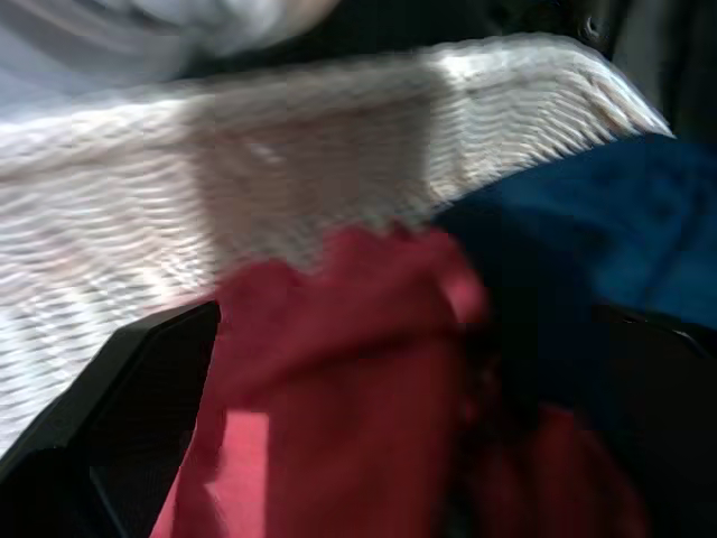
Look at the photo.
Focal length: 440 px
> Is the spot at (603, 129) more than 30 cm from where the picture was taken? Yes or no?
no
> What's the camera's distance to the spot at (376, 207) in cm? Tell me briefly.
Looking through the camera, the spot at (376, 207) is about 17.3 cm away.
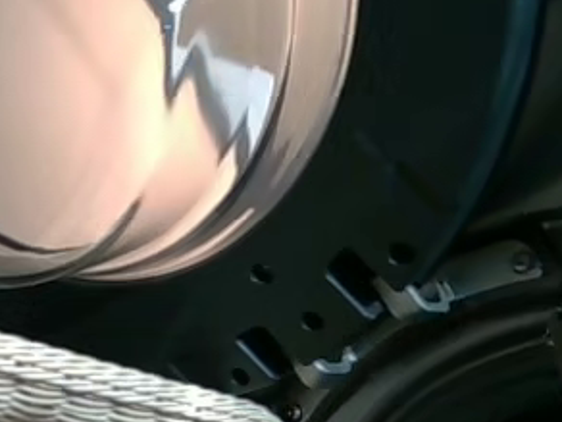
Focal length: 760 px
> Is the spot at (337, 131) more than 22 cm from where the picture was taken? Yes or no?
yes
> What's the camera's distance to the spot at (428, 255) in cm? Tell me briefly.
Looking through the camera, the spot at (428, 255) is about 31.7 cm away.
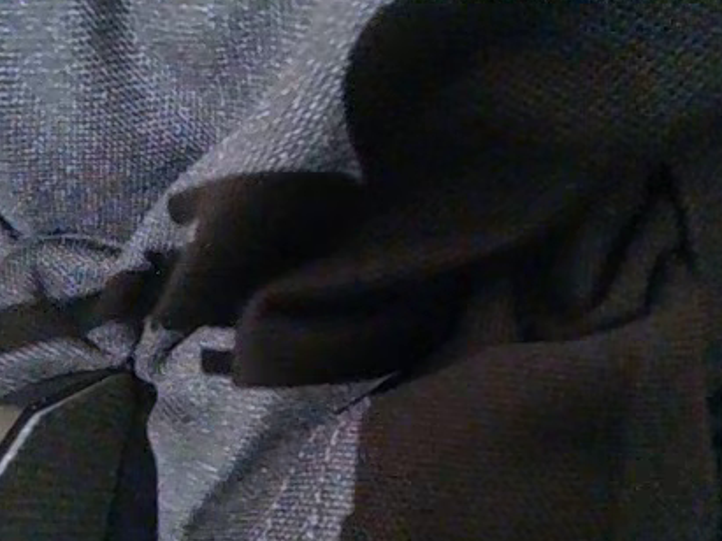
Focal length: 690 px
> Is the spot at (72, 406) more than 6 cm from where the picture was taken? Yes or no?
yes
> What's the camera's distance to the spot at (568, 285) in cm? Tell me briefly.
Looking through the camera, the spot at (568, 285) is about 8.1 cm away.
